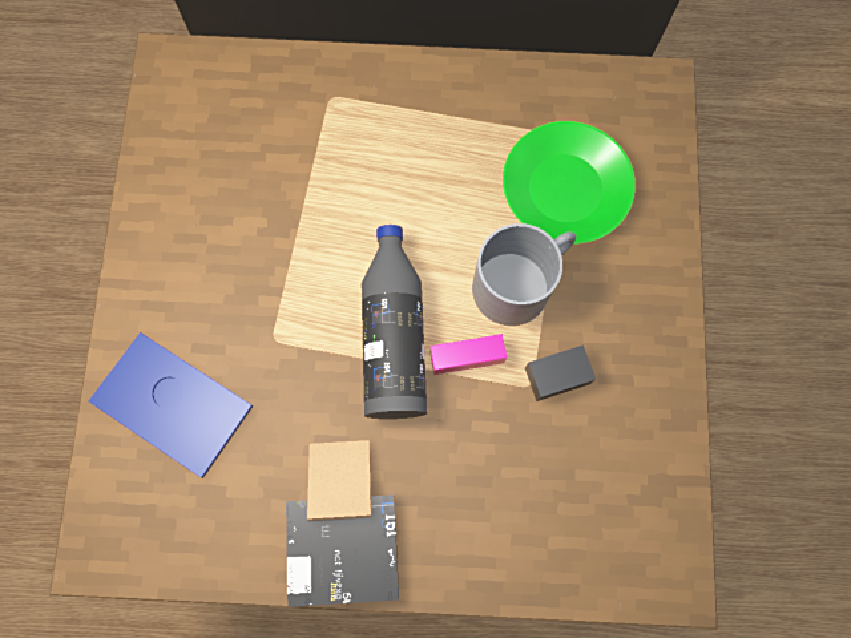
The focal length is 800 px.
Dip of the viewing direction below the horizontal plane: 75°
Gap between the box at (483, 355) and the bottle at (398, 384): 6 mm
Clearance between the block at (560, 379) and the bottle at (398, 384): 113 mm
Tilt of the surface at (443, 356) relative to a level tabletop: 0°
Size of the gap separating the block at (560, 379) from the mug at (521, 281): 49 mm
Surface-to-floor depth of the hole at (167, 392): 6 mm
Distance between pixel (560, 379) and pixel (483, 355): 88 mm
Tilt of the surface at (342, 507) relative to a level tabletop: 22°
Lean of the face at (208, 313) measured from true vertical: 90°
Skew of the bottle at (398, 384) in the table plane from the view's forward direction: 4°
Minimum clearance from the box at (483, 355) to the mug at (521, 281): 18 mm
